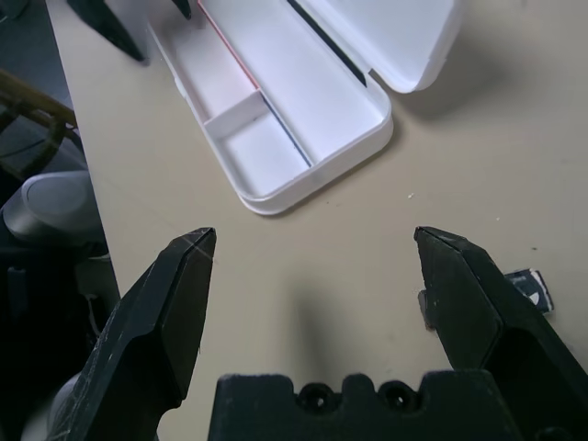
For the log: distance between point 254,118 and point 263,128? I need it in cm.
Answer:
0.9 centimetres.
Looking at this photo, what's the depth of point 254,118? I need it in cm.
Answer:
19.3 centimetres.
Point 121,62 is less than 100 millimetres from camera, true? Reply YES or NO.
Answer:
NO.
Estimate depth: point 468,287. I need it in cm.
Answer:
9.0 centimetres.
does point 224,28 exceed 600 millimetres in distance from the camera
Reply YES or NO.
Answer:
NO.
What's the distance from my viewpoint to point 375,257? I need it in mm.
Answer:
150 millimetres.
